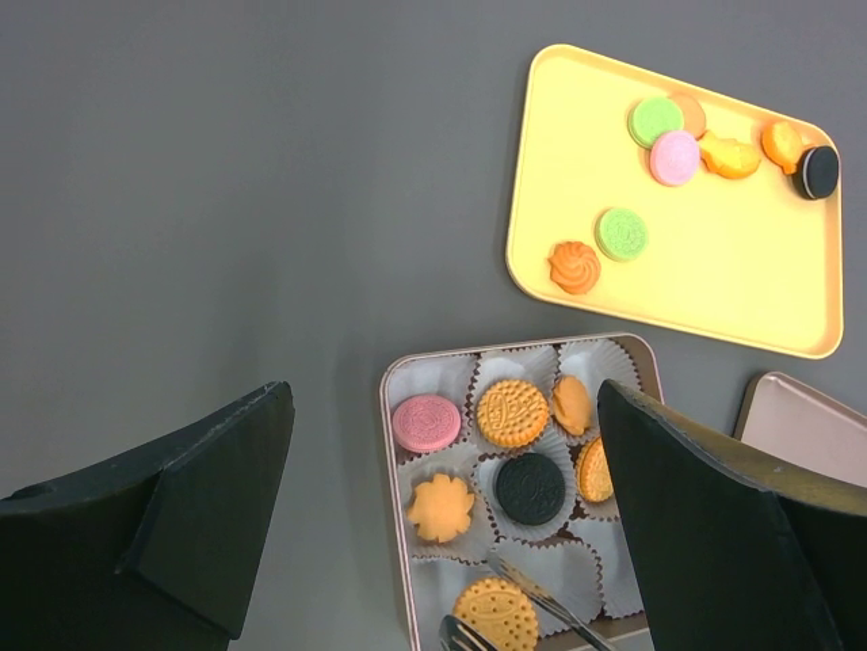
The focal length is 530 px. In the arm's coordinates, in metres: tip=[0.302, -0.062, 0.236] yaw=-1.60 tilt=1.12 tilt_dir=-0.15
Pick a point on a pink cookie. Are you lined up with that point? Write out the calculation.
Pink cookie: pixel (426, 421)
Where the gripper would land if lowered vertically: (366, 429)
Error right in the picture ≈ 0.036 m
Error up in the picture ≈ 0.004 m
Picture right, in the arm's axes = (cos(yaw), sin(yaw)) = (cos(-1.60), sin(-1.60)) = (-0.029, -1.000)
Picture up, in the arm's axes = (-sin(yaw), cos(yaw)) = (1.000, -0.029)
Move = error right * picture right + error up * picture up = 0.036 * (-0.029, -1.000) + 0.004 * (1.000, -0.029) = (0.003, -0.036) m
Target = tip + move = (0.302, -0.062) + (0.003, -0.036) = (0.305, -0.098) m
Length of the move = sqrt(0.003^2 + (-0.036)^2) = 0.036 m
Lined up (within 0.02 m)? 0.036 >= 0.02, so no
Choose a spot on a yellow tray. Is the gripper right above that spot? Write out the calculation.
Yellow tray: pixel (738, 265)
Where the gripper would land if lowered vertically: (366, 429)
Error right in the picture ≈ 0.311 m
Error up in the picture ≈ 0.140 m
Picture right, in the arm's axes = (cos(yaw), sin(yaw)) = (cos(-1.60), sin(-1.60)) = (-0.029, -1.000)
Picture up, in the arm's axes = (-sin(yaw), cos(yaw)) = (1.000, -0.029)
Move = error right * picture right + error up * picture up = 0.311 * (-0.029, -1.000) + 0.140 * (1.000, -0.029) = (0.131, -0.315) m
Target = tip + move = (0.302, -0.062) + (0.131, -0.315) = (0.433, -0.377) m
Length of the move = sqrt(0.131^2 + (-0.315)^2) = 0.341 m
Lined up (within 0.02 m)? 0.341 >= 0.02, so no
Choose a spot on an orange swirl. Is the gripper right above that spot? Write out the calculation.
Orange swirl: pixel (576, 267)
Where the gripper would land if lowered vertically: (366, 429)
Error right in the picture ≈ 0.151 m
Error up in the picture ≈ 0.119 m
Picture right, in the arm's axes = (cos(yaw), sin(yaw)) = (cos(-1.60), sin(-1.60)) = (-0.029, -1.000)
Picture up, in the arm's axes = (-sin(yaw), cos(yaw)) = (1.000, -0.029)
Move = error right * picture right + error up * picture up = 0.151 * (-0.029, -1.000) + 0.119 * (1.000, -0.029) = (0.115, -0.154) m
Target = tip + move = (0.302, -0.062) + (0.115, -0.154) = (0.417, -0.216) m
Length of the move = sqrt(0.115^2 + (-0.154)^2) = 0.192 m
Lined up (within 0.02 m)? 0.192 >= 0.02, so no
